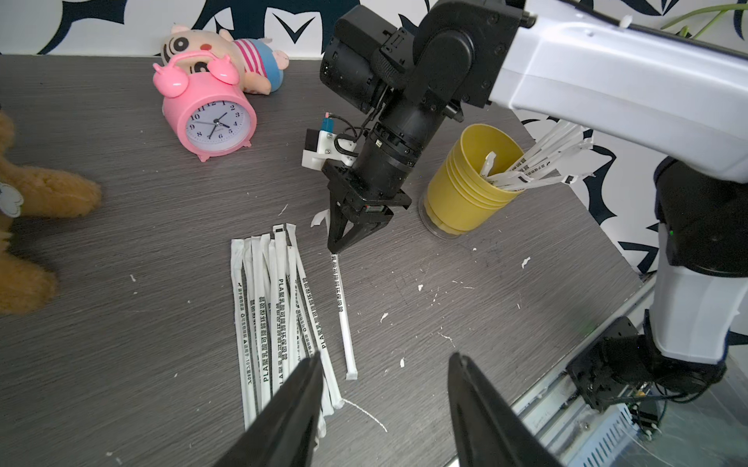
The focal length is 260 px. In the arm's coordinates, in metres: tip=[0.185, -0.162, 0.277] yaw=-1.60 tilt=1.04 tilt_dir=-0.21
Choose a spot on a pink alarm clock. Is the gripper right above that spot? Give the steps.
Pink alarm clock: pixel (209, 112)
Going straight down, the gripper lands at: (316, 386)
Error right in the image ~ -0.186 m
Error up in the image ~ 0.293 m
Image right, in the arm's axes = (cos(yaw), sin(yaw)) = (cos(-1.60), sin(-1.60)) = (-0.029, -1.000)
Image up, in the arm's axes = (-sin(yaw), cos(yaw)) = (1.000, -0.029)
Move = error right * image right + error up * image up = -0.186 * (-0.029, -1.000) + 0.293 * (1.000, -0.029) = (0.298, 0.178) m
Target = tip + move = (0.185, -0.162) + (0.298, 0.178) = (0.483, 0.016) m
Distance to move = sqrt(0.298**2 + 0.178**2) = 0.347 m
Lined up (within 0.02 m)? 0.347 >= 0.02, so no
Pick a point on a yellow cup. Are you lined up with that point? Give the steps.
Yellow cup: pixel (461, 200)
Going straight down, the gripper lands at: (316, 386)
Error right in the image ~ 0.168 m
Error up in the image ~ 0.217 m
Image right, in the arm's axes = (cos(yaw), sin(yaw)) = (cos(-1.60), sin(-1.60)) = (-0.029, -1.000)
Image up, in the arm's axes = (-sin(yaw), cos(yaw)) = (1.000, -0.029)
Move = error right * image right + error up * image up = 0.168 * (-0.029, -1.000) + 0.217 * (1.000, -0.029) = (0.212, -0.174) m
Target = tip + move = (0.185, -0.162) + (0.212, -0.174) = (0.397, -0.336) m
Distance to move = sqrt(0.212**2 + (-0.174)**2) = 0.274 m
Lined up (within 0.02 m)? 0.274 >= 0.02, so no
